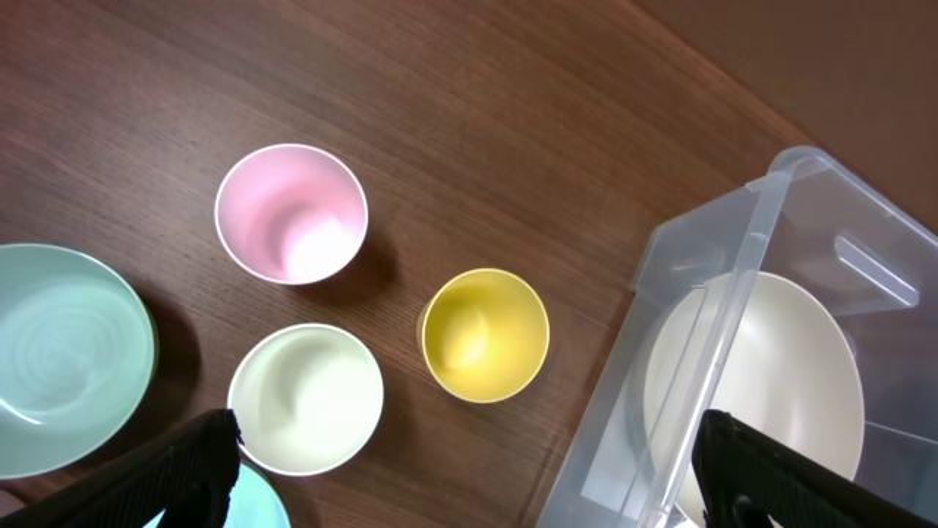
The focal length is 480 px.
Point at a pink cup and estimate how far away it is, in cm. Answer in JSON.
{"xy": [290, 206], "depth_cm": 32.5}
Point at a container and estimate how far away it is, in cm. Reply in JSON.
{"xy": [806, 226], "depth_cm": 32.7}
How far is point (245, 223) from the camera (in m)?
0.286
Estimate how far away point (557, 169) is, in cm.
39.2
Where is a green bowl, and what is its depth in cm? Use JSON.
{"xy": [76, 324], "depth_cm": 29.0}
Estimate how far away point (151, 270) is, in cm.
30.6
